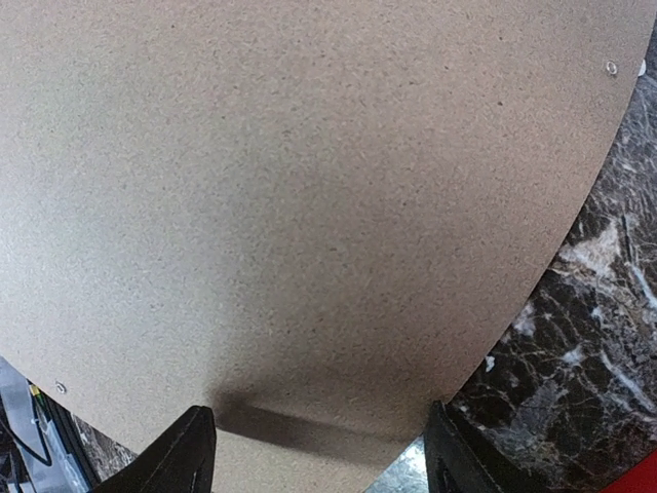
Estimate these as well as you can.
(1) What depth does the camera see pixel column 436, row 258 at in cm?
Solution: 8.8
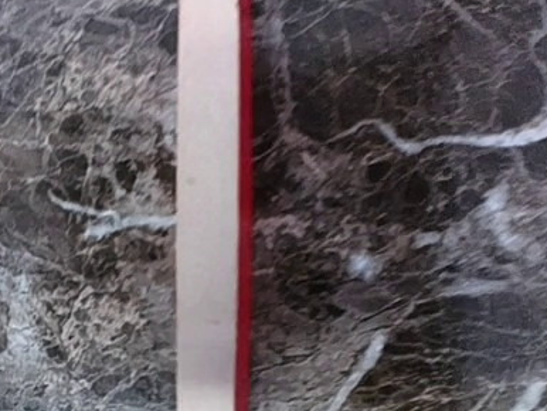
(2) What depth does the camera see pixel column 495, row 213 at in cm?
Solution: 12.9
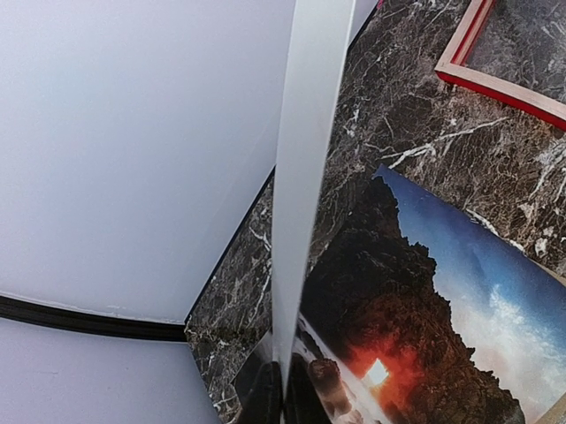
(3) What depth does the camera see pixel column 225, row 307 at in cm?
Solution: 49.5
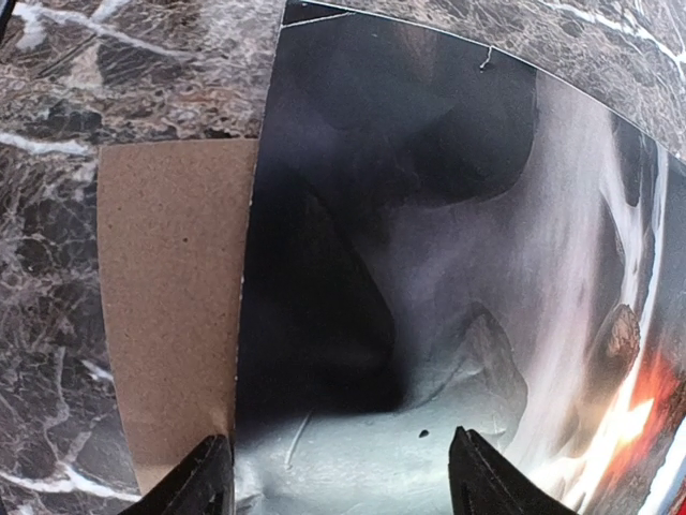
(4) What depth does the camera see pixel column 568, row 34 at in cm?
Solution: 11.6
